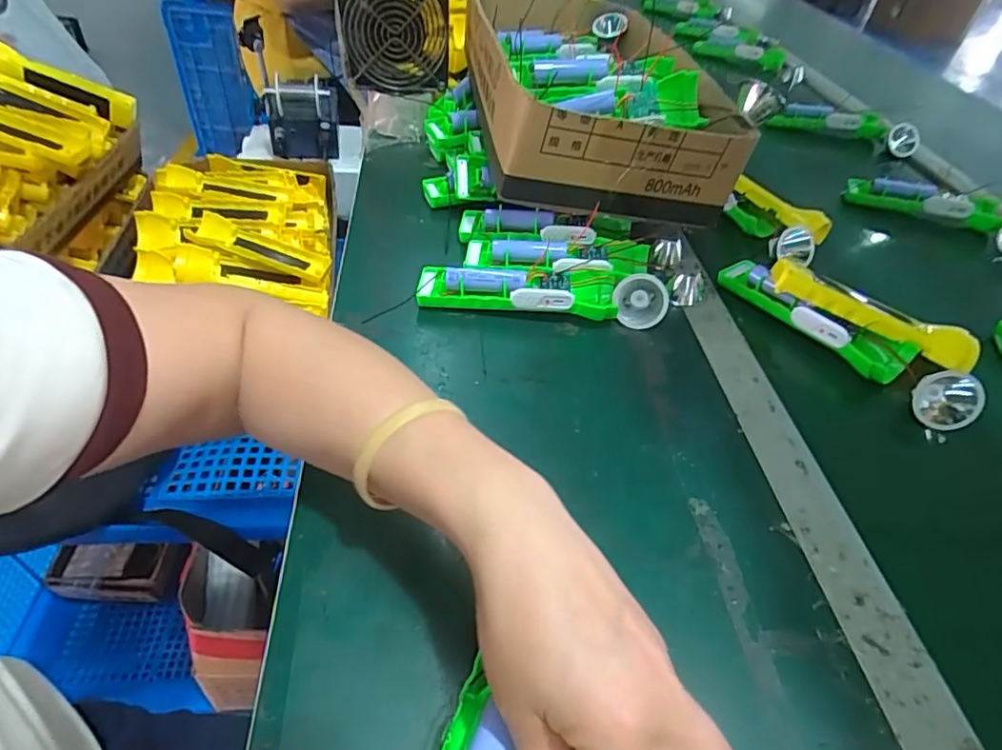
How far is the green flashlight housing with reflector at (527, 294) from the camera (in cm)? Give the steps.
Edges: (418, 283), (670, 303)
Real size ≈ 21.3 cm
Size in the image = √((670 − 418)² + (303 − 283)²) = 253 px
Focal length ≈ 570 px
Distance = focal length × real size ÷ size in the image = 570 × 21.3 ÷ 253 = 48.0 cm
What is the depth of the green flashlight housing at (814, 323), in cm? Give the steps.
Edges: (719, 270), (904, 370)
Real size ≈ 18.0 cm
Size in the image = √((904 − 719)² + (370 − 270)²) = 210 px
Distance = focal length × real size ÷ size in the image = 570 × 18.0 ÷ 210 = 48.9 cm
